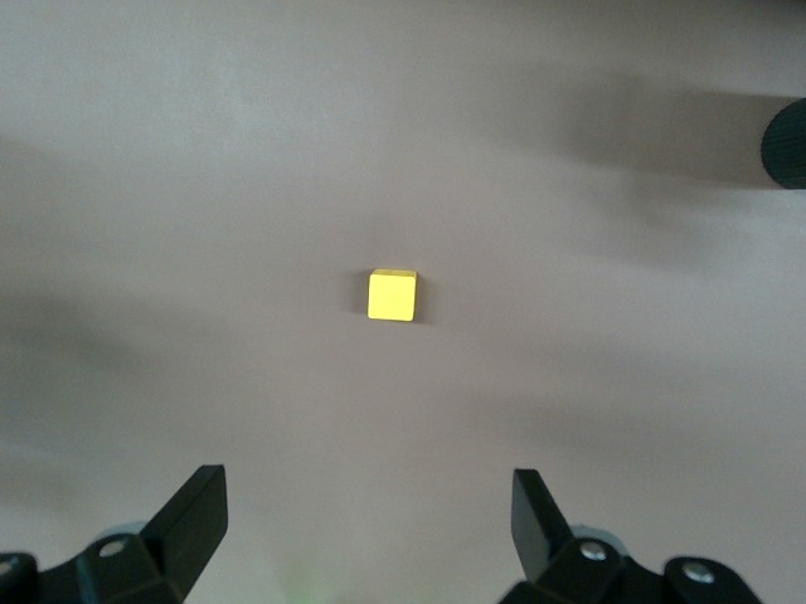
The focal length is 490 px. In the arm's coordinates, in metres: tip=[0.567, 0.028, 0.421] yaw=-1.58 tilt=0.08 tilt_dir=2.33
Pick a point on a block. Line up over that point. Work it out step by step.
Block: at (391, 295)
Going straight down, the gripper lands at: (413, 299)
Offset right in the picture ≈ -0.024 m
Offset up in the picture ≈ 0.004 m
Picture right, in the arm's axes = (cos(yaw), sin(yaw)) = (cos(-1.58), sin(-1.58)) = (-0.009, -1.000)
Picture up, in the arm's axes = (-sin(yaw), cos(yaw)) = (1.000, -0.009)
Move = offset right × picture right + offset up × picture up = -0.024 × (-0.009, -1.000) + 0.004 × (1.000, -0.009) = (0.004, 0.024) m
New position = tip + move = (0.567, 0.028) + (0.004, 0.024) = (0.571, 0.052) m
Length of the move = √(0.004² + 0.024²) = 0.024 m
Already lined up (within 0.02 m)? 0.024 ≥ 0.02, so no
